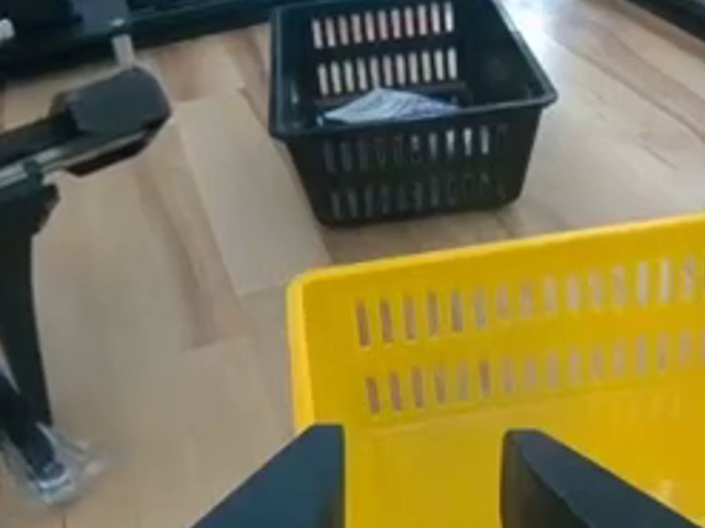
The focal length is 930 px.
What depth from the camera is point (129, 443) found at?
0.305m

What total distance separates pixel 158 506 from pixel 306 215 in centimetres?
17.0

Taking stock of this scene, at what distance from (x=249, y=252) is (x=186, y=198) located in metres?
0.064

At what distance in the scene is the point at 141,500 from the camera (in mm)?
282

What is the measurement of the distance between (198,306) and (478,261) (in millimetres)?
138

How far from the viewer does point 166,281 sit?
383 millimetres

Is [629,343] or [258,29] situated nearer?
[629,343]

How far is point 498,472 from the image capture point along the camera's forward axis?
273 mm

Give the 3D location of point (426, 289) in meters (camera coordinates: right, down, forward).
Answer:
(0.022, 0.008, 0.271)

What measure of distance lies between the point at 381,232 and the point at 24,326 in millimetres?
157

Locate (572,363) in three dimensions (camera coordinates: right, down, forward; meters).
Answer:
(0.068, 0.031, 0.288)

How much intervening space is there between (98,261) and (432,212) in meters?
0.146

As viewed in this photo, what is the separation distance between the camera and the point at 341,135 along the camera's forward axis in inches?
14.54

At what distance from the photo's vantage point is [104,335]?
0.356m

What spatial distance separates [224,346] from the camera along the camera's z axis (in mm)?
342

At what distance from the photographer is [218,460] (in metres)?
0.292

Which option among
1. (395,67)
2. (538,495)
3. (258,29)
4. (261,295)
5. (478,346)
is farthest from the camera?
(258,29)

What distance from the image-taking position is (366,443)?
287 mm

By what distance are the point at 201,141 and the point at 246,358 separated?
0.187 metres

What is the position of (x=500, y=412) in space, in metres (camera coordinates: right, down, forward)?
(0.047, 0.047, 0.293)

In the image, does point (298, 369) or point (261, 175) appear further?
point (261, 175)

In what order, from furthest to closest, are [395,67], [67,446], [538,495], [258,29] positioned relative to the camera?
[258,29]
[395,67]
[67,446]
[538,495]
